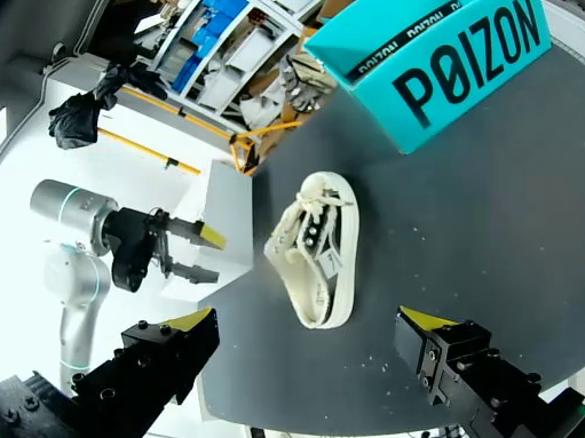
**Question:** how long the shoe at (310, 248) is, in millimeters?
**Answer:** about 244 mm

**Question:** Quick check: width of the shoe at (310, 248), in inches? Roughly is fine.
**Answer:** about 5 in

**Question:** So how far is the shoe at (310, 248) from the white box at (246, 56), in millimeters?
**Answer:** about 2068 mm

